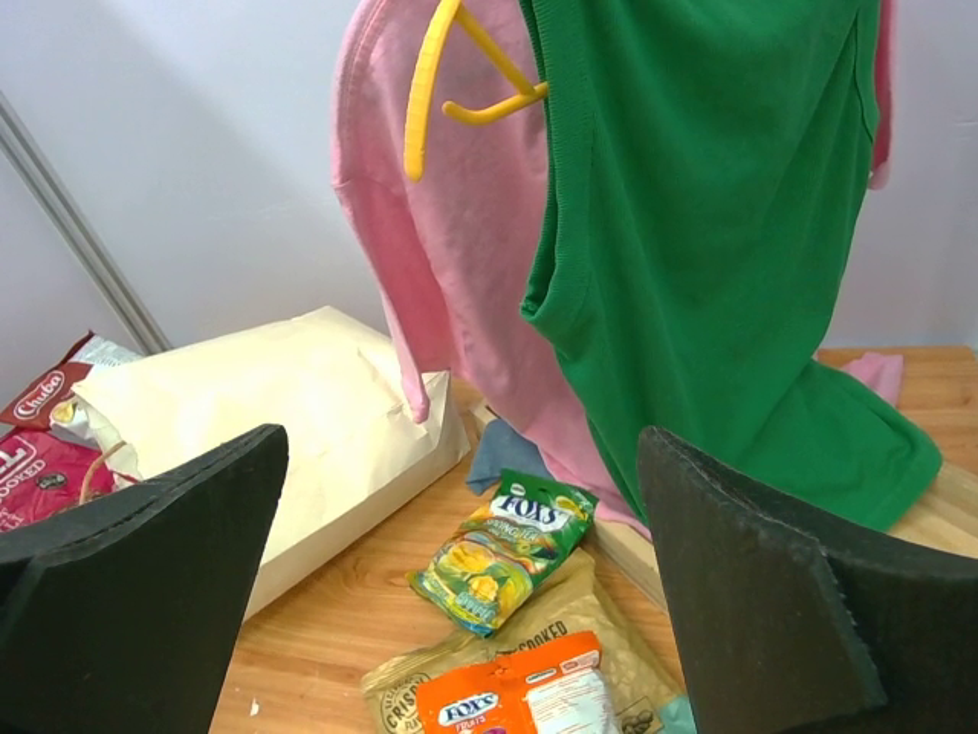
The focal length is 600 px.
Prompt: Measuring in pixels up from the bottom edge of the photo, is the orange packet @ (547, 688) at a lesser height than the green packet @ (517, 539)?
Response: yes

Prompt: If someone viewed this photo upside down, would the green packet @ (517, 539) look lower than the orange packet @ (547, 688) to them?
Response: yes

Prompt: Suppose the orange packet @ (547, 688) were carried across to the other side of the gripper. Would the gripper then be to the left of it, as the camera sees it?
Response: no

